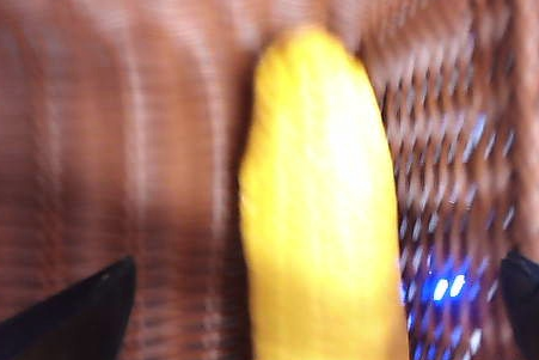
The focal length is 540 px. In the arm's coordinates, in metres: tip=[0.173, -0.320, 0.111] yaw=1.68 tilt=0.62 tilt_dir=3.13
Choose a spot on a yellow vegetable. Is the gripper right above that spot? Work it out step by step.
Yellow vegetable: at (323, 270)
Going straight down, the gripper lands at: (306, 283)
Error right in the image: about 0.007 m
Error up in the image: about 0.004 m
Image right, in the arm's axes = (cos(yaw), sin(yaw)) = (cos(1.68), sin(1.68)) = (-0.109, 0.994)
Image up, in the arm's axes = (-sin(yaw), cos(yaw)) = (-0.994, -0.109)
Move = error right * image right + error up * image up = 0.007 * (-0.109, 0.994) + 0.004 * (-0.994, -0.109) = (-0.005, 0.007) m
Goal = tip + move = (0.173, -0.320) + (-0.005, 0.007) = (0.168, -0.313) m
Distance to move = sqrt((-0.005)^2 + 0.007^2) = 0.009 m
Lined up (within 0.02 m)? 0.009 < 0.02, so yes
